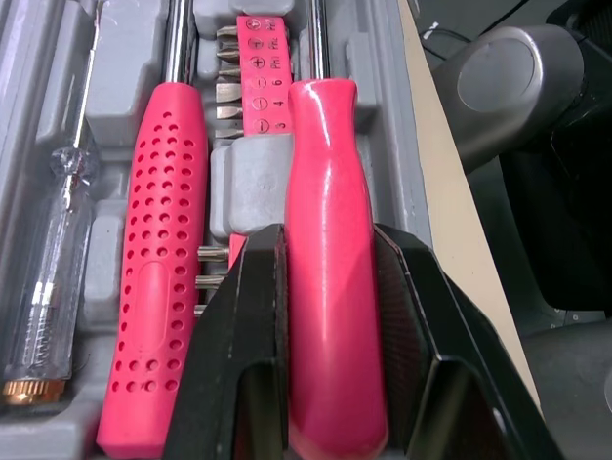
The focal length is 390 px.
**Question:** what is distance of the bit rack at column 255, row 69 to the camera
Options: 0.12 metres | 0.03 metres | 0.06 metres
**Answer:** 0.12 metres

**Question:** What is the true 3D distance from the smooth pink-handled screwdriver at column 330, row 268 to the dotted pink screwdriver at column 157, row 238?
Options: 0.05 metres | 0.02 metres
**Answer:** 0.05 metres

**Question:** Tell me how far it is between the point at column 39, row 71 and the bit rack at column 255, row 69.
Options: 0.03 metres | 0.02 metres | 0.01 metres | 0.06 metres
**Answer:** 0.06 metres

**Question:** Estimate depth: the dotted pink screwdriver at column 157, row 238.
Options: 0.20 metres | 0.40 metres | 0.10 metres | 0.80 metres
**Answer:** 0.10 metres

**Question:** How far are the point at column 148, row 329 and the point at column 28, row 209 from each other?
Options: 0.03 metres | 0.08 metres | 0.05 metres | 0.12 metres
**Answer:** 0.05 metres

